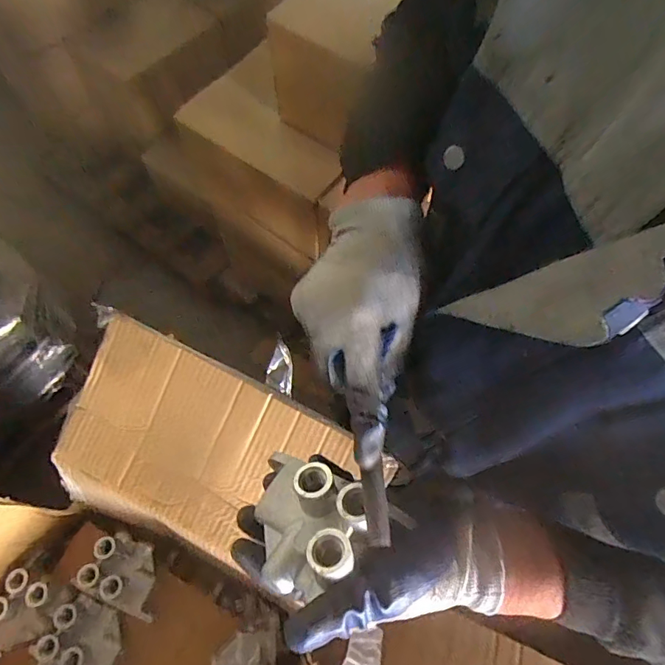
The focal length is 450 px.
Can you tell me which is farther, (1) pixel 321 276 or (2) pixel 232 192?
(2) pixel 232 192

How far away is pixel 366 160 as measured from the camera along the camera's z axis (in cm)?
35.6

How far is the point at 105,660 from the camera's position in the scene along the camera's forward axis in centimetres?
55.9

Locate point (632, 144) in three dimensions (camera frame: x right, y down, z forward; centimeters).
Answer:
(12.3, -7.7, 18.3)

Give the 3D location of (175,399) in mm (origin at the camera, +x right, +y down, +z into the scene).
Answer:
(-184, 79, 527)

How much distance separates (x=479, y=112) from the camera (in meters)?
0.26

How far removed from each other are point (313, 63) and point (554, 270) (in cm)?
73.6

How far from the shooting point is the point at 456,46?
12.17 inches

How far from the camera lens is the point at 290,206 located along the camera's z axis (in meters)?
1.02

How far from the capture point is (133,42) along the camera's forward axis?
127.0cm

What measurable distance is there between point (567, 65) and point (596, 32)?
0.02 meters

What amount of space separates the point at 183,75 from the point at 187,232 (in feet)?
1.74

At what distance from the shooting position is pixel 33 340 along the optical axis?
107.5cm

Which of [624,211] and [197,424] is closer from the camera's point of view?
[624,211]

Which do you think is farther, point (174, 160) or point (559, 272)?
point (174, 160)

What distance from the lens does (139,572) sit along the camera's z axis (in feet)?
1.97

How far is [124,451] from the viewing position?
53.3cm

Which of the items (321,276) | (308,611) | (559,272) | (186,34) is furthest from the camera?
(186,34)

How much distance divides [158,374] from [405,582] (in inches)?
14.59

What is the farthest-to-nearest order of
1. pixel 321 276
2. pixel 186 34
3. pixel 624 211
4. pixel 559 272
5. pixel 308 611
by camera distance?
pixel 186 34
pixel 321 276
pixel 308 611
pixel 559 272
pixel 624 211

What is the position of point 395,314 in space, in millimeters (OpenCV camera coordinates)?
(42, -12, 300)

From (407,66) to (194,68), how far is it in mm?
1428

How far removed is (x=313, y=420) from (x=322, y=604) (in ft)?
0.79
